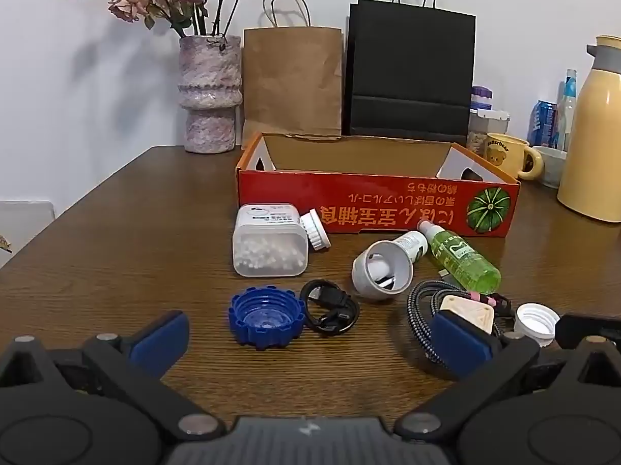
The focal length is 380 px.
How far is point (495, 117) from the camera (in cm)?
73.3
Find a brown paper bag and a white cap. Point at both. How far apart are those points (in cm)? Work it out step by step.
Brown paper bag: at (291, 67), depth ≈ 73.5 cm
White cap: at (311, 223), depth ≈ 36.7 cm
Gap across the image ≈ 31.9 cm
Depth gap = 73.5 - 36.7 = 36.8 cm
Distance = √(gap across the image² + depth gap²) = √(31.9² + 36.8²) = 48.7 cm
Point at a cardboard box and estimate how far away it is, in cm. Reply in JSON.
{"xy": [359, 182], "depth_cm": 39.5}
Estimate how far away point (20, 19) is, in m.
0.676
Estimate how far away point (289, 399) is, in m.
0.210
